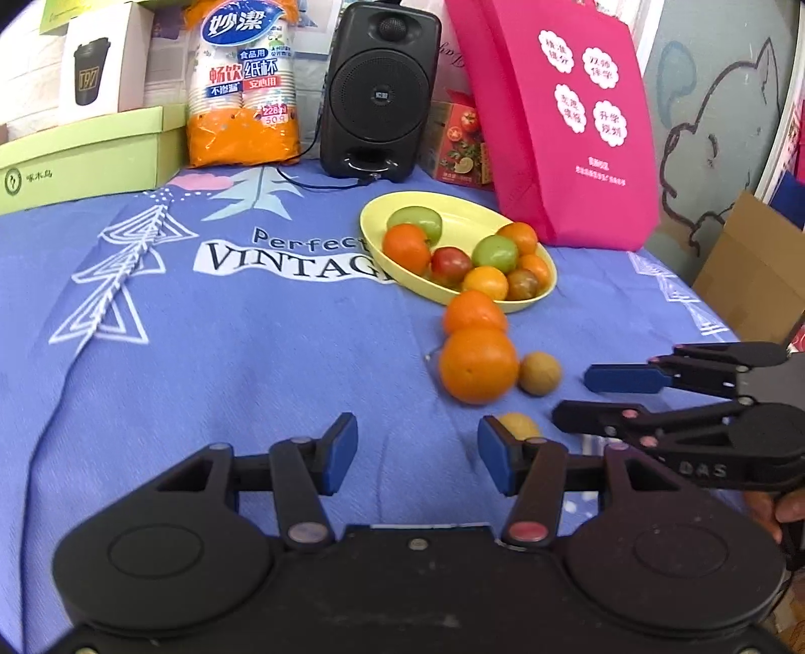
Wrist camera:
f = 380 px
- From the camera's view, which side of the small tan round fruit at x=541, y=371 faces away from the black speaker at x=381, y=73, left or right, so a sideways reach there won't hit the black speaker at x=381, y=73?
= right
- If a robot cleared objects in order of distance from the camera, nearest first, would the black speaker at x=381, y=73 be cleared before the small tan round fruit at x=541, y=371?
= no
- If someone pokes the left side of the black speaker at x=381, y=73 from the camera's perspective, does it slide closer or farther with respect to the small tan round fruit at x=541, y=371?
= closer
